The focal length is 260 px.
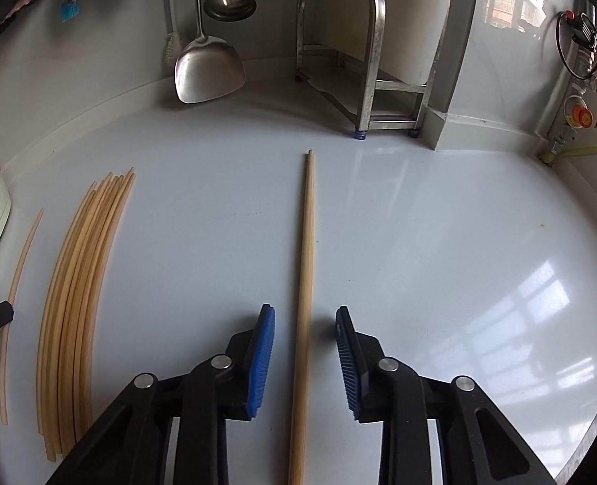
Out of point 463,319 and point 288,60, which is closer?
point 463,319

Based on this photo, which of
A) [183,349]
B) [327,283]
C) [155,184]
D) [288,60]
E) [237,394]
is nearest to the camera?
[237,394]

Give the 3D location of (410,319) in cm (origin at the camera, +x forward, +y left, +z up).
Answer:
(12.5, -6.1, -4.1)

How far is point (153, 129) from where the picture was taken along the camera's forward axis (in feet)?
0.863

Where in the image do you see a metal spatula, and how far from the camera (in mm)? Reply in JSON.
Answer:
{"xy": [208, 68], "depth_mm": 263}

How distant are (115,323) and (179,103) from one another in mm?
331

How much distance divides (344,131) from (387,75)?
77 millimetres

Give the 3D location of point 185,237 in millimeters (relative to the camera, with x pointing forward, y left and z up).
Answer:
(157, 75, 4)

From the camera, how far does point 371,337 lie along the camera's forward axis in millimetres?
92

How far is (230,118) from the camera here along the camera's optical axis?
26.5 cm

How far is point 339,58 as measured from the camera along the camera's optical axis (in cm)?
33.6

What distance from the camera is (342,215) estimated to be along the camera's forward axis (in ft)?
0.558

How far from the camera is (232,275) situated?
0.141 m

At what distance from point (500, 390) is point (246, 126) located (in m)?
0.310

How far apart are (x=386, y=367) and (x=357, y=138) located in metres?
0.219

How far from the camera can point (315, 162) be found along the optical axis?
0.207 meters

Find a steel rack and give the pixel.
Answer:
(361, 56)

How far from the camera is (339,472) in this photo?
3.05 inches

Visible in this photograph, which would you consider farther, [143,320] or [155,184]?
[155,184]
